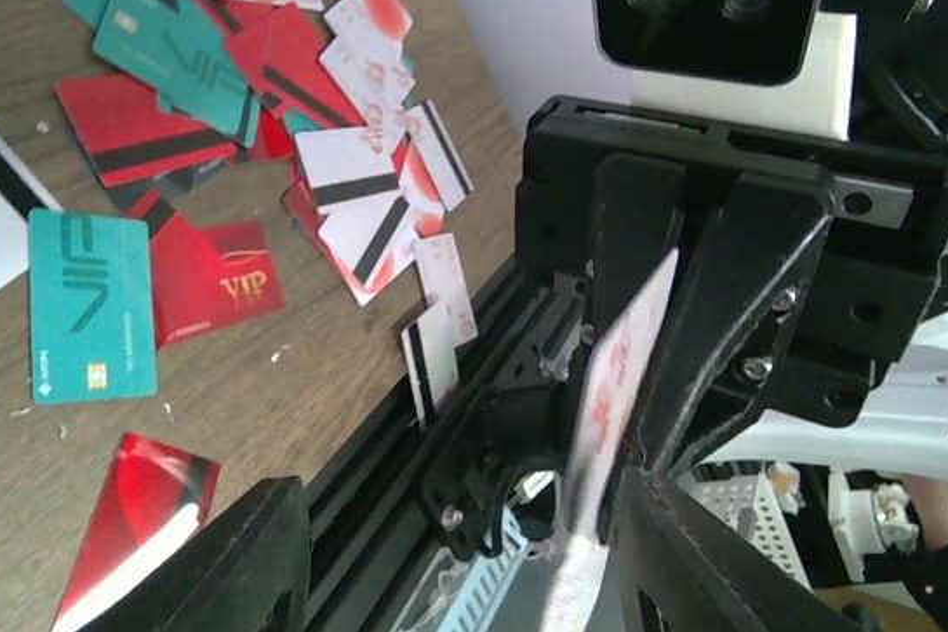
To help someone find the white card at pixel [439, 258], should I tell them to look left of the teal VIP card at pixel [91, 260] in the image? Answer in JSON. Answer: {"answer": "no"}
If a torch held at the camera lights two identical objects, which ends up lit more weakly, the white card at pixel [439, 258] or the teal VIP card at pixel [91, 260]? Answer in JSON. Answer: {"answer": "the white card"}
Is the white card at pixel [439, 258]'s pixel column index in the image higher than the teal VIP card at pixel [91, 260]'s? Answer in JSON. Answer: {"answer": "yes"}
